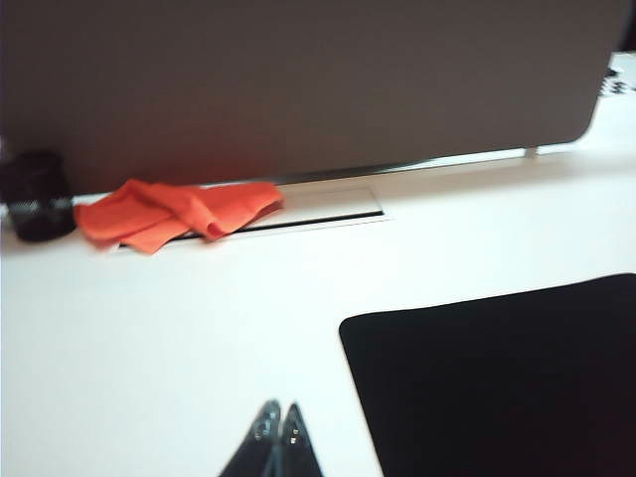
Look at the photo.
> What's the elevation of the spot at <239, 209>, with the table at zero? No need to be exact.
0.02 meters
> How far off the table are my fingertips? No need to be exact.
0.25 meters
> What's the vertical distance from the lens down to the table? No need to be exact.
0.34 meters
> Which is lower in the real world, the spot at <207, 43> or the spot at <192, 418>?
the spot at <192, 418>
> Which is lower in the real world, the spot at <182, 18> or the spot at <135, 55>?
the spot at <135, 55>
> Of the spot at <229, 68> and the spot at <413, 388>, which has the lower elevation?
the spot at <413, 388>
